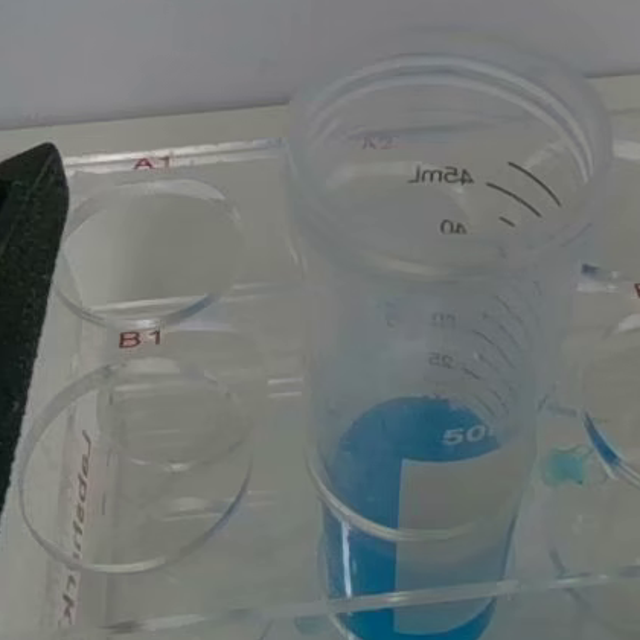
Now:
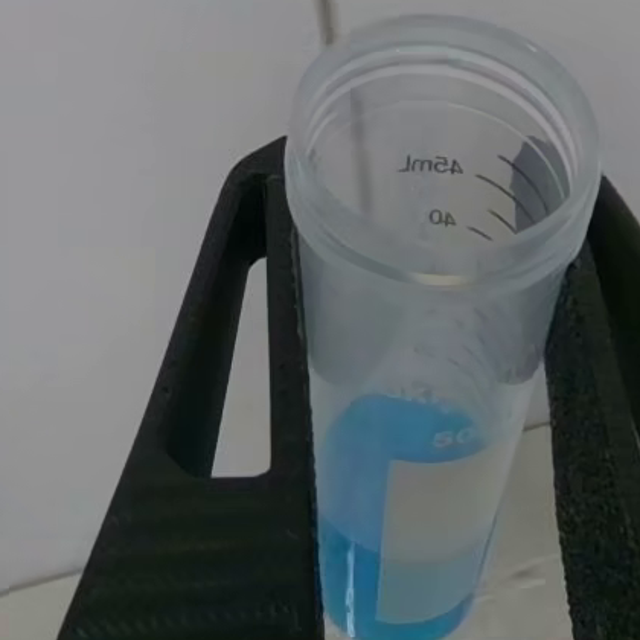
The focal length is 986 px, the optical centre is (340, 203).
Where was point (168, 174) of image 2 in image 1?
out of view
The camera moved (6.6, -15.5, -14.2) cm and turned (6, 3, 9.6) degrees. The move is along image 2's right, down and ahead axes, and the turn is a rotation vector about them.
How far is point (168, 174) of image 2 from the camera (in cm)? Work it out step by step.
In image 1: out of view, so can't triangulate
Depth ≈ 31.2 cm
